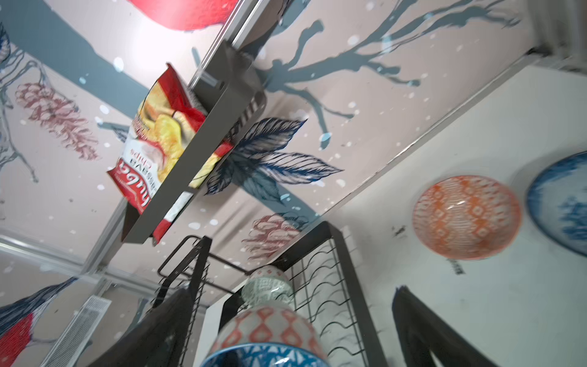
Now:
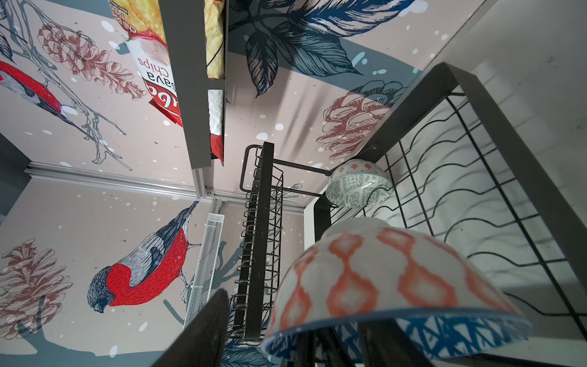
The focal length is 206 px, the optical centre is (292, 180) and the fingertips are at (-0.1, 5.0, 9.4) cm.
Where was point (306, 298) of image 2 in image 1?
[239, 334]
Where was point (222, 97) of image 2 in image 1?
[190, 197]
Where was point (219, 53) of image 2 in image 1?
[204, 176]
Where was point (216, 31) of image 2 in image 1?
[210, 167]
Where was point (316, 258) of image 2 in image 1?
[249, 315]
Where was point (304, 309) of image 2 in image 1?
[237, 338]
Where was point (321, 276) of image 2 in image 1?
[250, 324]
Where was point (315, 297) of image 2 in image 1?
[244, 333]
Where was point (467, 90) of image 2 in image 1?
[335, 241]
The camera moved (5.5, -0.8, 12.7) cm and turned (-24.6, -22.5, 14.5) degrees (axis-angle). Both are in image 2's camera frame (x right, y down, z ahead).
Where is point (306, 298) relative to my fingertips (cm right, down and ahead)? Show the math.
In image 1: (239, 334)
Lens distortion: small, but non-square pixels can throw off triangulation
Depth ≈ 7.8 cm
Right of the camera ≈ 0.5 cm
Down from the camera ≈ 4.2 cm
Offset = (right, down, depth) − fingertips = (0.5, 4.2, 7.8) − (-0.1, 5.0, 9.4) = (0.6, -0.8, -1.6) cm
Between the fingers? maybe
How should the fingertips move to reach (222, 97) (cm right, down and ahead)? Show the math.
In image 1: (190, 197)
Lens distortion: small
Corrected for the turn = (190, 197) rotated by (24.6, 22.5, -14.5) degrees = (272, 122)
Disparity in x = 272 − 222 = 50 px
Pixels from centre = 272 − 292 = -20 px
Depth = (focal length × move right − pixels from centre × move ahead) ÷ disparity = (206 × 5.5 − (-20) × 12.7) ÷ 50 = (1133 − (-254)) ÷ 50 = 1387 ÷ 50 = 27.7 cm
Right of the camera ≈ -9.3 cm
Down from the camera ≈ -10.5 cm
Offset = (right, down, depth) − fingertips = (-9.3, -10.5, 27.7) − (-0.1, 5.0, 9.4) = (-9.2, -15.5, 18.3) cm
Between the fingers? no
